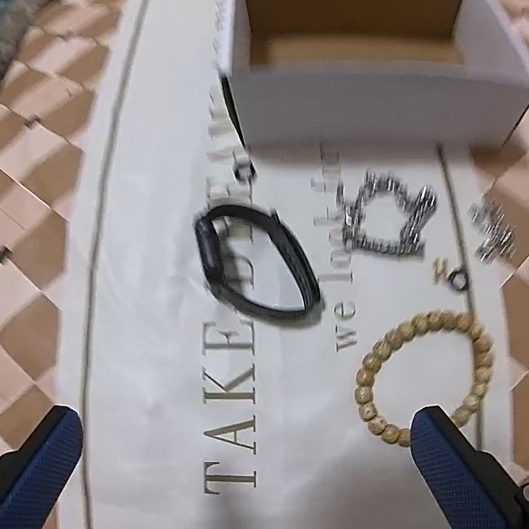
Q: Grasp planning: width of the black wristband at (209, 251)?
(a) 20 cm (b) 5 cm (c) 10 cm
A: (b)
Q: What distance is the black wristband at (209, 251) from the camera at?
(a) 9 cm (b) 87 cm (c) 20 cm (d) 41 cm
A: (c)
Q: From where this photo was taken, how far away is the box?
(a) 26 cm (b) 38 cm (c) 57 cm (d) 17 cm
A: (a)
